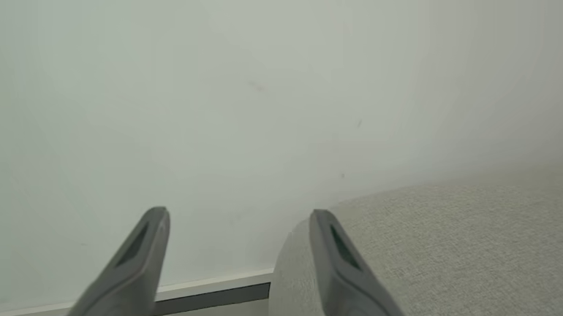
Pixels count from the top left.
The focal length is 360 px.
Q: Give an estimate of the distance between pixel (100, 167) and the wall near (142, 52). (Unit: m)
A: ~0.202m
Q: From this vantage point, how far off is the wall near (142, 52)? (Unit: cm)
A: ~52.2cm
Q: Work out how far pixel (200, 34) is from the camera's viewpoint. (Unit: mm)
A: ~530mm
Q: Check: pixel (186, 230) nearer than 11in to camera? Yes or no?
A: no
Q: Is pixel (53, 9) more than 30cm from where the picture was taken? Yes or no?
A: yes
